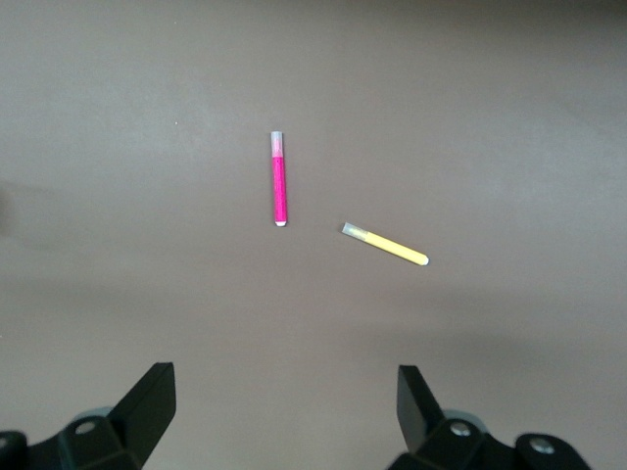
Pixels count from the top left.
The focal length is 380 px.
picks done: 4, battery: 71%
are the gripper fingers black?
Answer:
Yes, they're black.
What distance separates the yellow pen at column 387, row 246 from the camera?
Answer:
Around 0.555m
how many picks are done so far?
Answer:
4 picks are done so far.
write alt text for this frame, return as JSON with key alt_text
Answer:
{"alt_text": "Two capped markers, one pink and one yellow, on a plain grey surface with black gripper fingers at the bottom edge"}
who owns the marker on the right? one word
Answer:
Unknown
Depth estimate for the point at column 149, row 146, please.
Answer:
Around 0.547m
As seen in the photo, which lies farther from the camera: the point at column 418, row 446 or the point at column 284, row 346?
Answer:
The point at column 284, row 346
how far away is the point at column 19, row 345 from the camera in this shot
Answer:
Around 0.588m
